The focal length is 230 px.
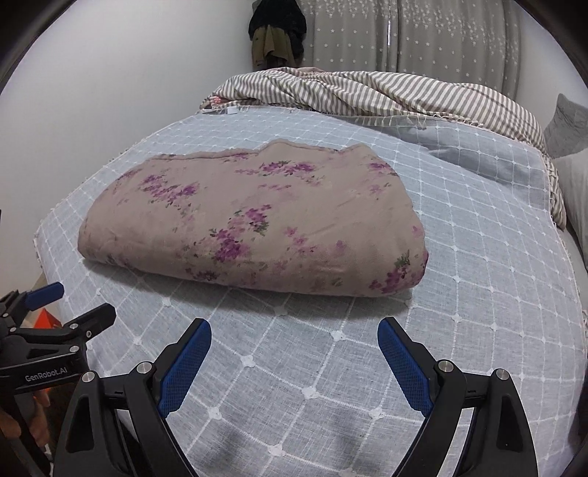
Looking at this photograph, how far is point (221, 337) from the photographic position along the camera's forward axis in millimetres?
231

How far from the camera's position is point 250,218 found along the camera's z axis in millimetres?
233

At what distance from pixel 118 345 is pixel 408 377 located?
1.045ft

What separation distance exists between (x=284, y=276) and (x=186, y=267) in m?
0.11

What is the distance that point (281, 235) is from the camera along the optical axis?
0.22 metres

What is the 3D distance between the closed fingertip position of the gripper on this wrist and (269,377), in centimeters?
11.3

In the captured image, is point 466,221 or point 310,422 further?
point 466,221

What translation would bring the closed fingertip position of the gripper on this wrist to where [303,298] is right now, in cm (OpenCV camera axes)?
(0.8, 1.0, 13.3)

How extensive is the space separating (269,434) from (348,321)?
14.6cm

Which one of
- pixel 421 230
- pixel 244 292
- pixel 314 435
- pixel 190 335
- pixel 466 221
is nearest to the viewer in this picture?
pixel 190 335

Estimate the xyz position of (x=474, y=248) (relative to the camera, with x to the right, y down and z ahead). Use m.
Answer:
(0.312, -0.018, 0.305)

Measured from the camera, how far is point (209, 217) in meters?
0.24

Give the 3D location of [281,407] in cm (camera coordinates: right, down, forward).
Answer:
(-1.3, 14.1, 18.3)

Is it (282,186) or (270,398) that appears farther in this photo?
(282,186)

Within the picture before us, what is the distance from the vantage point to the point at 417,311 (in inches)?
9.49

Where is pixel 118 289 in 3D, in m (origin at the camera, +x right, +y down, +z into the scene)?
(-0.274, 0.048, 0.272)

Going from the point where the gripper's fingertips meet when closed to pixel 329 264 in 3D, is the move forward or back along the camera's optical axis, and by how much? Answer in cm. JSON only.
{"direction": "forward", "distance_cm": 8.1}

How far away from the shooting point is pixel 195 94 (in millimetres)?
1316

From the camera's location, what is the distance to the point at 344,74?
663 millimetres

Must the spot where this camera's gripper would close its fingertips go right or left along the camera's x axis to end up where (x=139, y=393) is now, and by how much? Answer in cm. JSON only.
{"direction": "left", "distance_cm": 5.4}

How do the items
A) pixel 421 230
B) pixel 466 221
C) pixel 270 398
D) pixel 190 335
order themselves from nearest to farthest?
pixel 190 335
pixel 270 398
pixel 421 230
pixel 466 221

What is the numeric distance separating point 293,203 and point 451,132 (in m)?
0.63

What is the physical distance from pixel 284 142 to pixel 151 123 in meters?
1.43

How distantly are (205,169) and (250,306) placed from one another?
0.784ft

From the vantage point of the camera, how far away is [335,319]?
244 millimetres

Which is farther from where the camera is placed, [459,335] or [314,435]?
[459,335]

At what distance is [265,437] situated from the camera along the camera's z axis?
0.531ft
